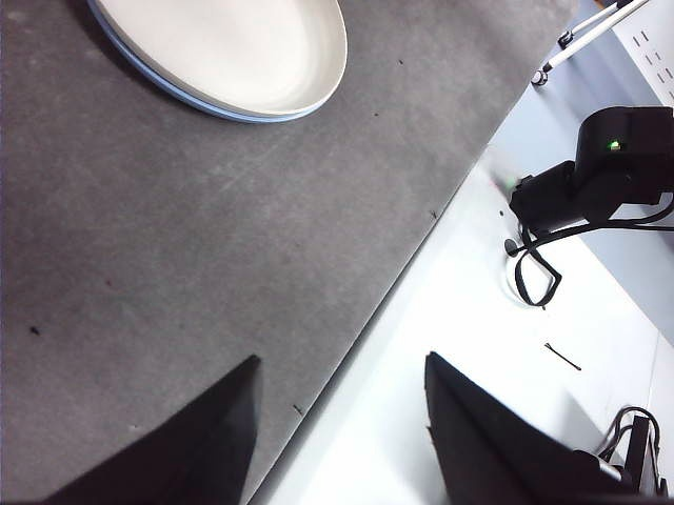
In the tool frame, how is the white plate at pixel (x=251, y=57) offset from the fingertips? left: 7.4 cm, up: 8.3 cm, forward: 29.8 cm
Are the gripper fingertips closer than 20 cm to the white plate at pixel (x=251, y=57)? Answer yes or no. no
